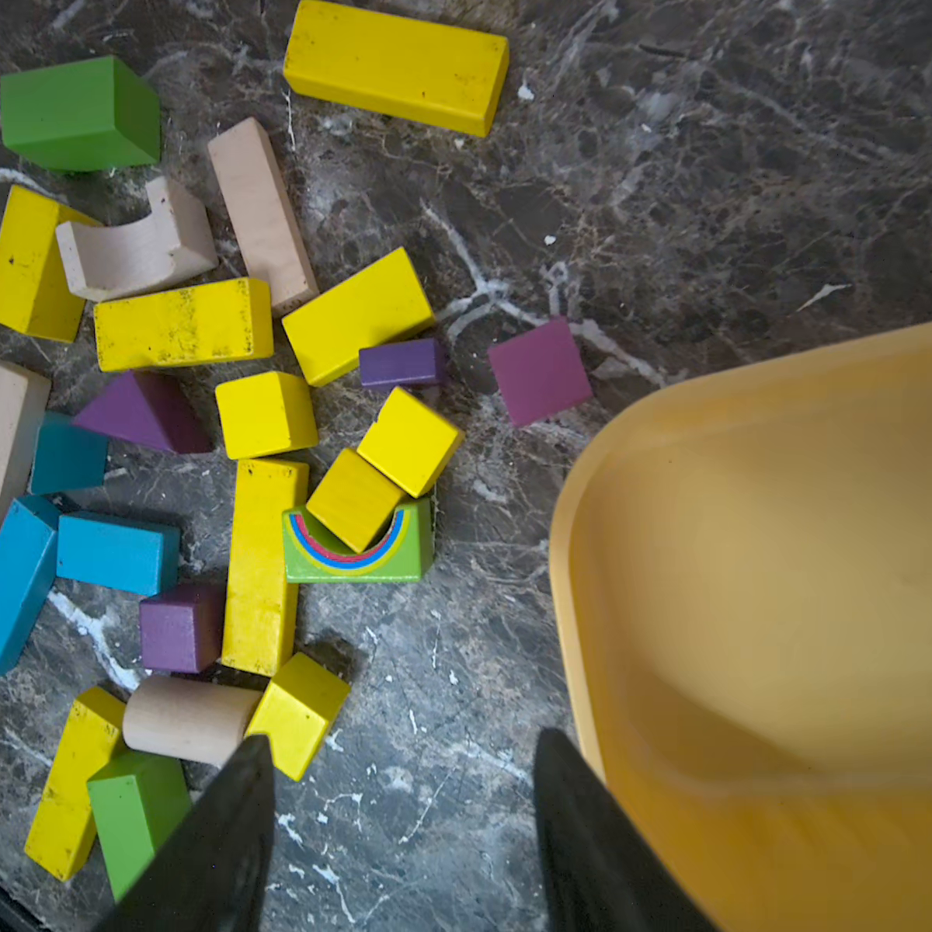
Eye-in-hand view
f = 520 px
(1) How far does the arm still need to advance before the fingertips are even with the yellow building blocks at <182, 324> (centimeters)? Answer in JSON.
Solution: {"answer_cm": 16.7}
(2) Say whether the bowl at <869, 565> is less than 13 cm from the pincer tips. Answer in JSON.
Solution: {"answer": false}
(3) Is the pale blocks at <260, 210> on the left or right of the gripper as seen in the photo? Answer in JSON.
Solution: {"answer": "left"}
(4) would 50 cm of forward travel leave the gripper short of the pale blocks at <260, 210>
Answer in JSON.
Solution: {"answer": false}
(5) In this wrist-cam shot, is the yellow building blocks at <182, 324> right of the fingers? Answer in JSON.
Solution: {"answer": false}
